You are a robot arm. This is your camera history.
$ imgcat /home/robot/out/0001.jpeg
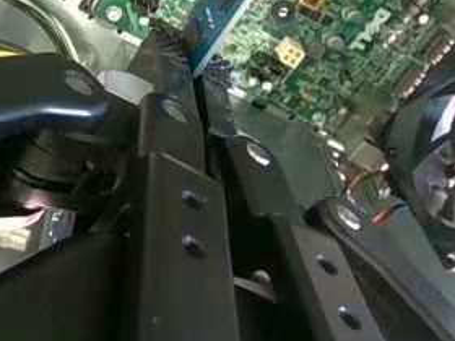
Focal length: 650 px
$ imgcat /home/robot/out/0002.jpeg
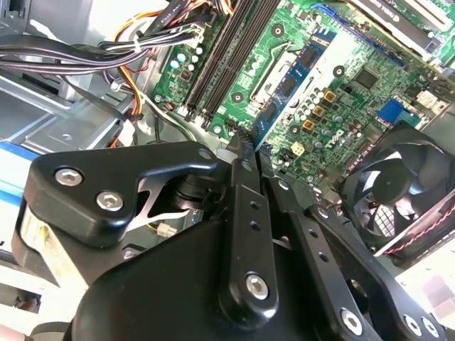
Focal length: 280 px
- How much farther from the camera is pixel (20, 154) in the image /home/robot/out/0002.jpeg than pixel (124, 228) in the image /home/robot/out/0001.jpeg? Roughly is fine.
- 70 millimetres
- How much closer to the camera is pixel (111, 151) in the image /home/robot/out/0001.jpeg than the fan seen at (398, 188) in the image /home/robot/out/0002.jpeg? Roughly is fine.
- 115 millimetres
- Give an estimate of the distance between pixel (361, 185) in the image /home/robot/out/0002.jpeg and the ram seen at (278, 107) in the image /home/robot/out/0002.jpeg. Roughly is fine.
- Approximately 165 millimetres
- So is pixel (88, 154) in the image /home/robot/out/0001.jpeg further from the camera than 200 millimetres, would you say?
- No
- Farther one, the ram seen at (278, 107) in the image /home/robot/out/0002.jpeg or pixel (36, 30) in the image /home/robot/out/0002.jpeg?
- Pixel (36, 30) in the image /home/robot/out/0002.jpeg
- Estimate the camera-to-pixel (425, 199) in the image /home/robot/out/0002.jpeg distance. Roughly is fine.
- Approximately 207 millimetres
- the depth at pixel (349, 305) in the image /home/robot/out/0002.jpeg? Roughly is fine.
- Approximately 69 millimetres
